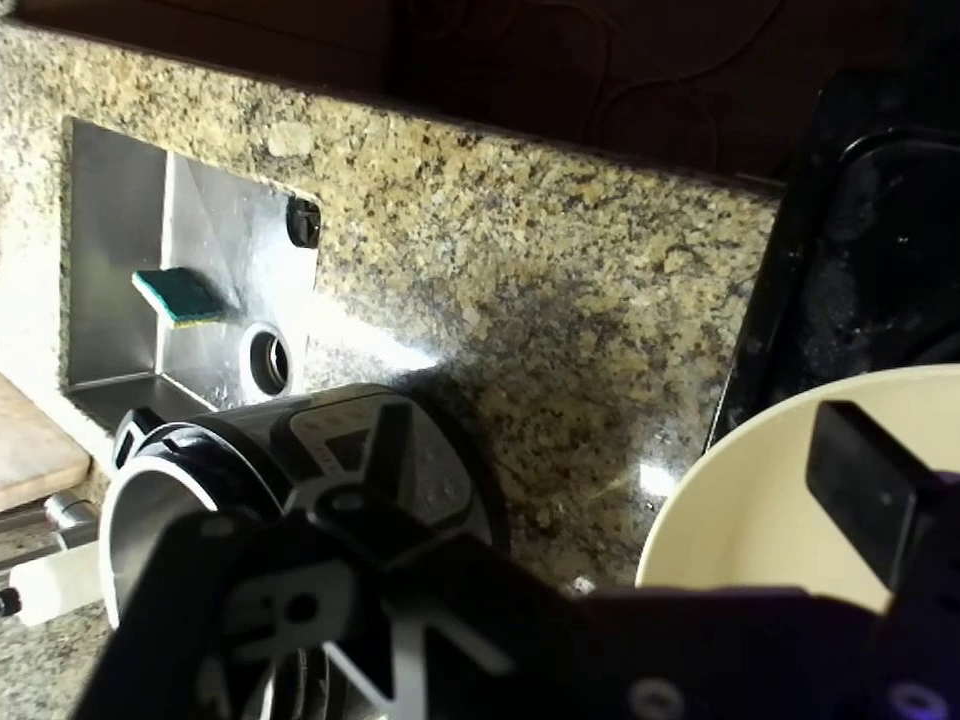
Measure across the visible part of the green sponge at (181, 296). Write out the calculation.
Actual size ≈ 10.0 cm
Edge pixels: (145, 299), (220, 294)
Size in the image = √((220 - 145)² + (299 - 294)²) = 75 px
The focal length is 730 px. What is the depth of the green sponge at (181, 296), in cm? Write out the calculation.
Distance = focal length × actual size / size in the image = 730 × 10.0 / 75 = 97.3 cm
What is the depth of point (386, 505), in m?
0.116
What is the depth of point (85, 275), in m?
1.025
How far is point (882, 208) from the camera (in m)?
0.327
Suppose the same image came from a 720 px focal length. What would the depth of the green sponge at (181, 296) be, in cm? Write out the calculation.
Distance = focal length × actual size / size in the image = 720 × 10.0 / 75 = 96.0 cm
